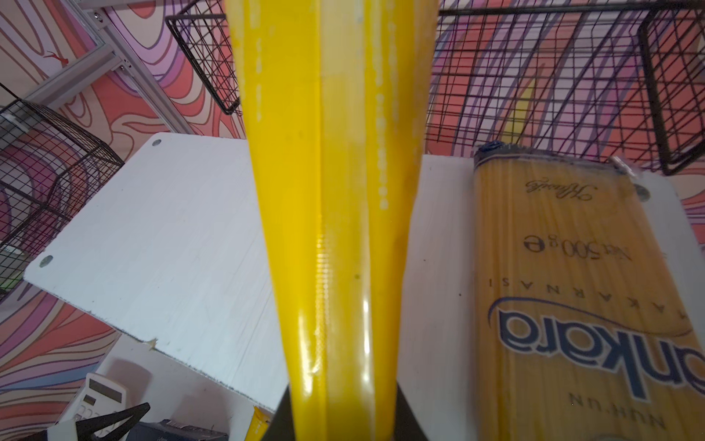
[request] Estimate the distance that separates pixel x=138, y=39 and the gold ankara packet at x=572, y=286. I need it in m. Reply in plain English.
[reply] 0.737m
[request] Along the viewing direction, how far away is the gold ankara packet at x=572, y=286, in m? Reply in plain English.
[reply] It's about 0.117m away.
[request] Could you check which is nearer to the camera, pixel x=171, y=139 or pixel x=138, y=39? Reply in plain English.
[reply] Pixel x=171, y=139 is nearer the lens.
[request] Is the distance from the camera to pixel x=538, y=135 greater than the distance to pixel x=524, y=216? Reply YES or NO.
[reply] YES.
[request] What is the distance between the camera and pixel x=293, y=386, in m? Reply in plain English.
[reply] Depth: 0.067m.
[request] What's the camera's distance to pixel x=519, y=382, in m? Reply in plain English.
[reply] Depth: 0.104m.
[request] Camera-to-pixel x=69, y=112 range, in m? Reply in plain English.
[reply] Depth: 0.478m.
[request] If I drew a straight line from pixel x=519, y=382 to pixel x=538, y=135, how long would it be, in m? Reply in plain English.
[reply] Looks like 0.364m.
